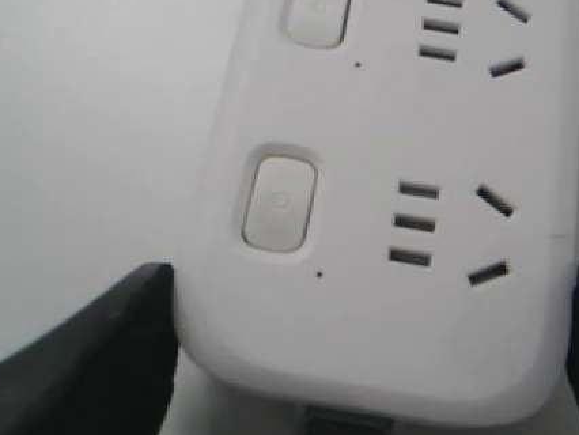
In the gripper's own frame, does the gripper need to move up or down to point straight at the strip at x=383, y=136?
up
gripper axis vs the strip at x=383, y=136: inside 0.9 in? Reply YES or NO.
NO
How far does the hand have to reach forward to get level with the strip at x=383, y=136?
15 mm
